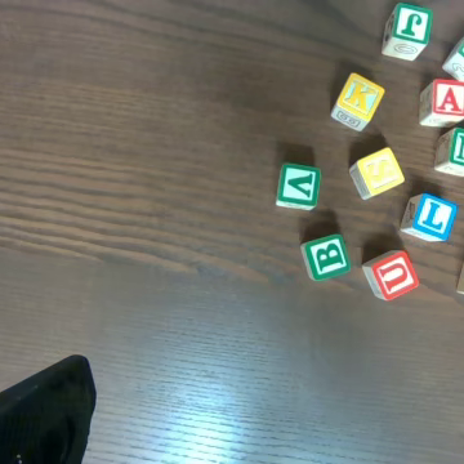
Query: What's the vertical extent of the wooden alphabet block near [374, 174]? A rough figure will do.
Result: 3 cm
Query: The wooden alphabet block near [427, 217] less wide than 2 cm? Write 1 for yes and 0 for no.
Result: 0
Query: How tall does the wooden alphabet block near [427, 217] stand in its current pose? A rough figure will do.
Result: 3 cm
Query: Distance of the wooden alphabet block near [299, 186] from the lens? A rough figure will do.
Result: 32 cm
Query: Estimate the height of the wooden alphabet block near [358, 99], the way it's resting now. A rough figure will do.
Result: 3 cm
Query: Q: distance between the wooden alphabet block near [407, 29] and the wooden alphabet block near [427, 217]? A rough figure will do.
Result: 15 cm
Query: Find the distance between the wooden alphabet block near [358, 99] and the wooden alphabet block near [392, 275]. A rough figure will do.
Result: 14 cm
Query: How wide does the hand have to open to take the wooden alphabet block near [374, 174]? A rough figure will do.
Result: 4 cm
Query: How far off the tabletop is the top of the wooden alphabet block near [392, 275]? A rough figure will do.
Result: 3 cm
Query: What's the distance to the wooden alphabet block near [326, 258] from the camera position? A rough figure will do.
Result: 32 cm
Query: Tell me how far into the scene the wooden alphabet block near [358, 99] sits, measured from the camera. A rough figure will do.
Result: 33 cm
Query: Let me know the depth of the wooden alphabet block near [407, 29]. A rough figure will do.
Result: 34 cm
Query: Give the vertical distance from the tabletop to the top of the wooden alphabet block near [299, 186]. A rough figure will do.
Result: 3 cm
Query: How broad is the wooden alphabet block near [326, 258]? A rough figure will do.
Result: 3 cm
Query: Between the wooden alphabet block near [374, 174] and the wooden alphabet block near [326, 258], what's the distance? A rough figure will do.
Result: 8 cm
